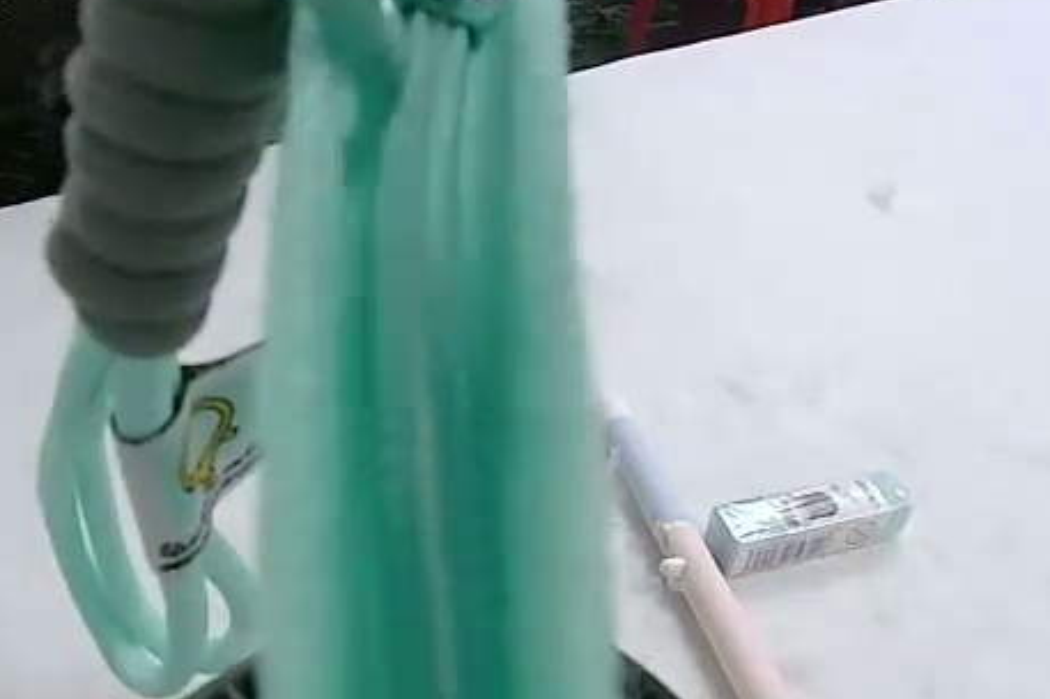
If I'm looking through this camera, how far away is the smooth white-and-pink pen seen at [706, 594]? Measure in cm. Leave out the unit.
29.4
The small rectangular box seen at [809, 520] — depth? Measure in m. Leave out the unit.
0.305
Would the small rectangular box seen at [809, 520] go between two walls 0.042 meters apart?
yes
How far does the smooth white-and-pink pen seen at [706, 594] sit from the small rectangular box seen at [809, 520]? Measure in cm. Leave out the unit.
4.1
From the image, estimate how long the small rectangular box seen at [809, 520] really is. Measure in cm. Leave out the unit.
6.1
